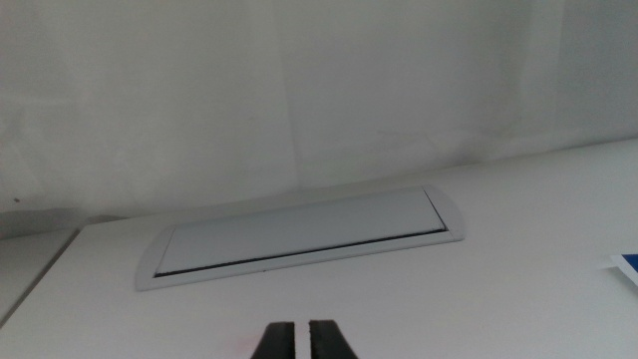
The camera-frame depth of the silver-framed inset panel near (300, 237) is 48.2 centimetres.
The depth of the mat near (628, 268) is 36.0 centimetres.
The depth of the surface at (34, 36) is 48.5 centimetres.
